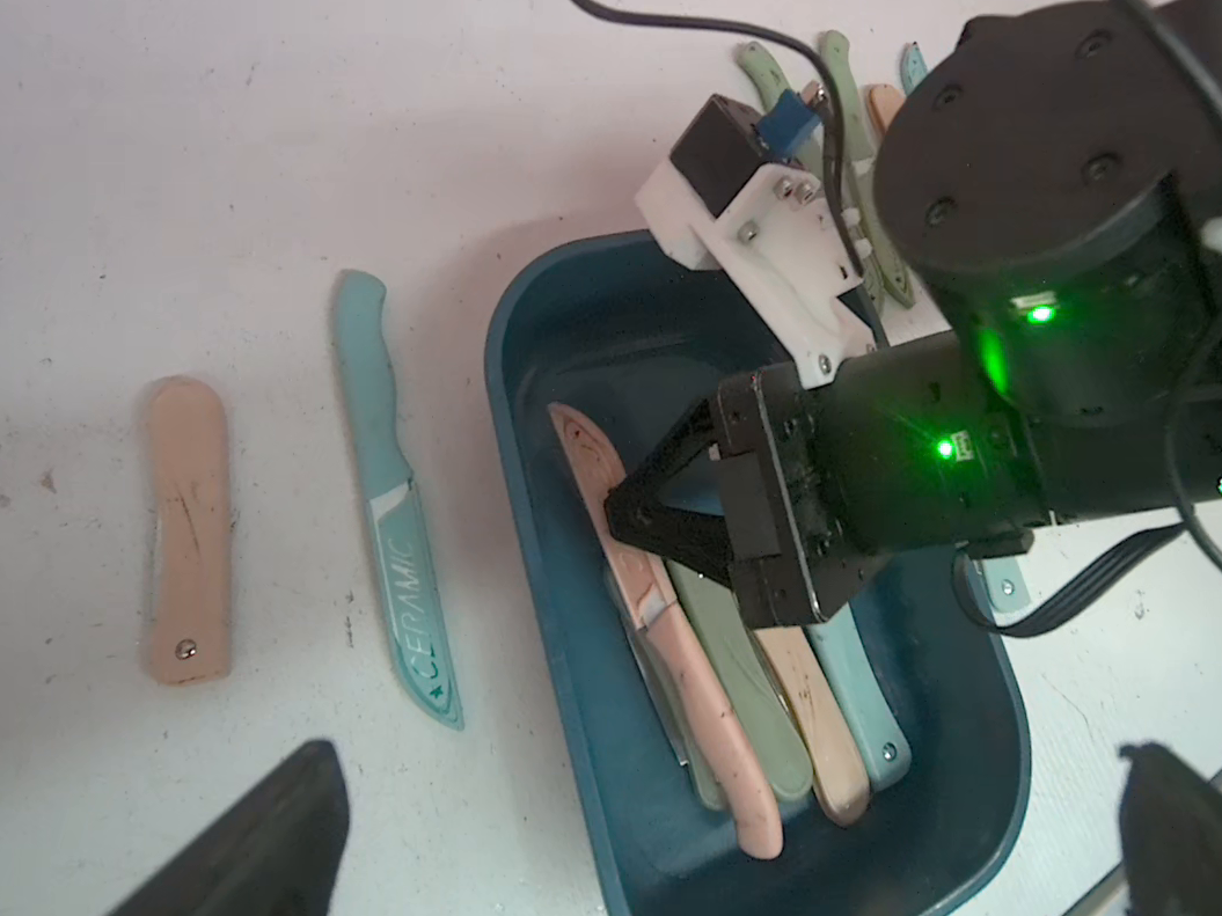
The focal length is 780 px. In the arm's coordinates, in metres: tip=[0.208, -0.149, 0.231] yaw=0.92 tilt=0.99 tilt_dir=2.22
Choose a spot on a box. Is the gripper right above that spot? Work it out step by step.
Box: pixel (965, 865)
Going straight down, the gripper lands at: (499, 771)
Error right in the picture ≈ 0.152 m
Error up in the picture ≈ -0.028 m
Picture right, in the arm's axes = (cos(yaw), sin(yaw)) = (cos(0.92), sin(0.92)) = (0.606, 0.796)
Picture up, in the arm's axes = (-sin(yaw), cos(yaw)) = (-0.796, 0.606)
Move = error right × picture right + error up × picture up = 0.152 × (0.606, 0.796) + (-0.028) × (-0.796, 0.606) = (0.114, 0.104) m
Goal = tip + move = (0.208, -0.149) + (0.114, 0.104) = (0.322, -0.045) m
Length of the move = √(0.114² + 0.104²) = 0.154 m
Lined up (within 0.02 m)? 0.154 ≥ 0.02, so no
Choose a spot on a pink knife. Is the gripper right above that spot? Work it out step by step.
Pink knife: pixel (696, 674)
Going straight down, the gripper lands at: (499, 771)
Error right in the picture ≈ 0.065 m
Error up in the picture ≈ 0.029 m
Picture right, in the arm's axes = (cos(yaw), sin(yaw)) = (cos(0.92), sin(0.92)) = (0.606, 0.796)
Picture up, in the arm's axes = (-sin(yaw), cos(yaw)) = (-0.796, 0.606)
Move = error right × picture right + error up × picture up = 0.065 × (0.606, 0.796) + 0.029 × (-0.796, 0.606) = (0.016, 0.069) m
Goal = tip + move = (0.208, -0.149) + (0.016, 0.069) = (0.224, -0.080) m
Length of the move = √(0.016² + 0.069²) = 0.071 m
Lined up (within 0.02 m)? 0.071 ≥ 0.02, so no
